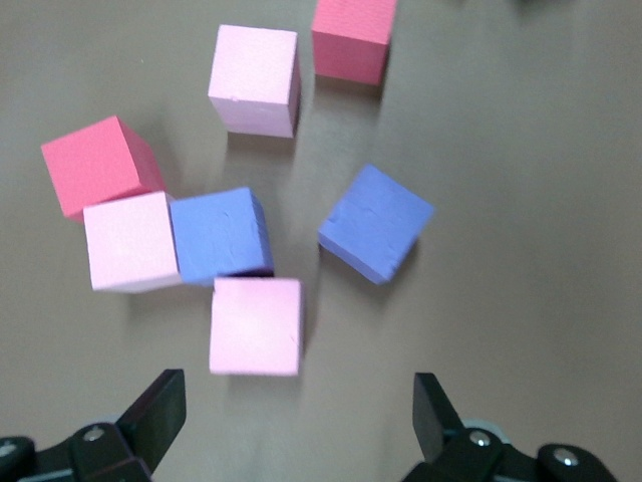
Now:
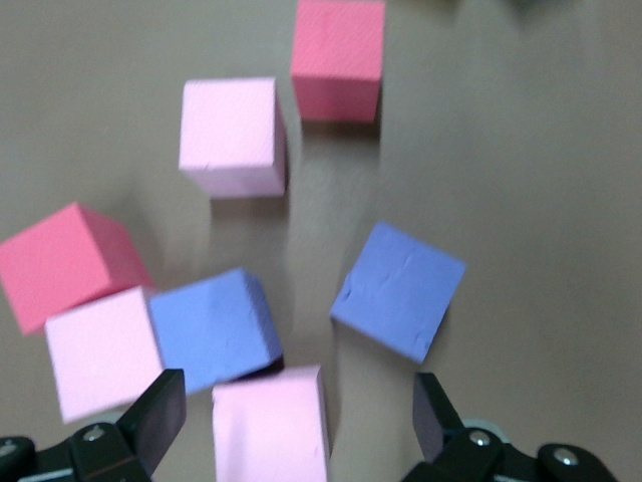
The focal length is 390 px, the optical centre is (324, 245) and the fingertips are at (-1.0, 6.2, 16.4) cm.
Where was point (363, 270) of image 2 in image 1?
[350, 200]
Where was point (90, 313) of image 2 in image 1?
[121, 207]
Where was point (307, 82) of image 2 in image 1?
[324, 40]
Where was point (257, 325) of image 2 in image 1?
[256, 235]
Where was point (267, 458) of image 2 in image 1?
[252, 337]
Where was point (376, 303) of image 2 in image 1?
[357, 228]
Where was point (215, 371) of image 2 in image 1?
[218, 265]
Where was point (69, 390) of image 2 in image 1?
[99, 265]
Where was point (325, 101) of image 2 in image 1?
[338, 60]
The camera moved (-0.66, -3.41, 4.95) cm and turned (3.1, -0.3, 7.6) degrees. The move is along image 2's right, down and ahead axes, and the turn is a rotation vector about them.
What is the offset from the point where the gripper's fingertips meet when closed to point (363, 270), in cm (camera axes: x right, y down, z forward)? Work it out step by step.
In image 1: (350, 200)
Lens distortion: small
Corrected for the turn = (350, 200) rotated by (-3.1, 0.3, -7.6) degrees = (347, 218)
Disparity in y = 218 - 270 = -52 px
Pixels from centre = 218 - 245 = -27 px
Depth = (focal length × move down - pixels from centre × move ahead) / disparity = (390 × (-3.41) - (-27) × 4.95) / (-52) = (-1329.9 - (-133.65)) / (-52) = -1196.25 / (-52) = 23.0 cm
Right of the camera = (x - centre x) × depth / focal length = (363 - 324) × 23.0 / 390 = 2.3 cm
Down from the camera = (y - centre y) × depth / focal length = (270 - 245) × 23.0 / 390 = 1.5 cm
Offset = (right, down, depth) - fingertips = (2.3, 1.5, 23.0) - (-1.0, 6.2, 16.4) = (3.3, -4.7, 6.6) cm
Between the fingers? no
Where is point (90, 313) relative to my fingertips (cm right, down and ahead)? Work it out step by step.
In image 1: (121, 207)
Lens distortion: small
Corrected for the turn = (121, 207) rotated by (-3.1, 0.3, -7.6) degrees = (122, 255)
Disparity in y = 255 - 313 = -58 px
Pixels from centre = 255 - 245 = 10 px
Depth = (focal length × move down - pixels from centre × move ahead) / disparity = (390 × (-3.41) - 10 × 4.95) / (-58) = (-1329.9 - 49.5) / (-58) = -1379.4 / (-58) = 23.8 cm
Right of the camera = (x - centre x) × depth / focal length = (90 - 324) × 23.8 / 390 = -14.3 cm
Down from the camera = (y - centre y) × depth / focal length = (313 - 245) × 23.8 / 390 = 4.1 cm
Offset = (right, down, depth) - fingertips = (-14.3, 4.1, 23.8) - (-1.0, 6.2, 16.4) = (-13.3, -2.1, 7.4) cm
Between the fingers? no
